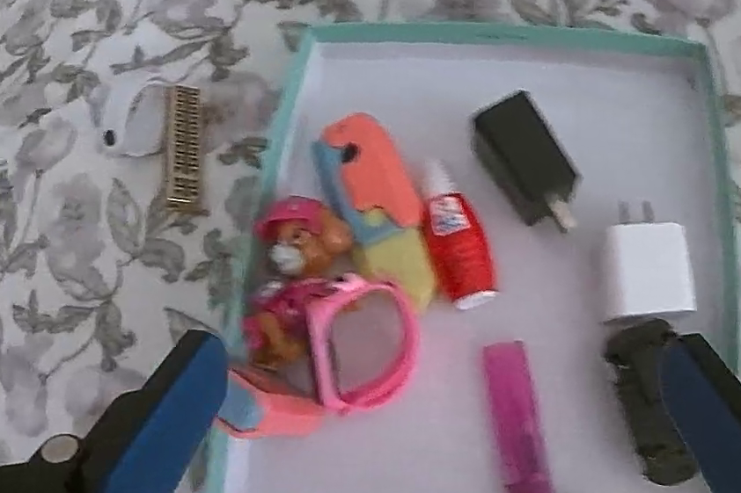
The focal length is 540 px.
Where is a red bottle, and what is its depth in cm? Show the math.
Pixel: (456, 240)
Opposite edges: (425, 242), (480, 224)
Apparent size = sqrt((480 - 425)^2 + (242 - 224)^2) = 58 px
True size ≈ 2.7 cm
Depth = focal length * true size / apparent size = 540 * 2.7 / 58 = 25.1 cm
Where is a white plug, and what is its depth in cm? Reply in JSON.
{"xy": [647, 256], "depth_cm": 22.9}
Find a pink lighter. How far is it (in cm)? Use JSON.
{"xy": [505, 363], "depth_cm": 23.4}
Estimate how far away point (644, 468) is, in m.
0.20
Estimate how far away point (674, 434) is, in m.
0.20
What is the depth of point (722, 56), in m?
0.30
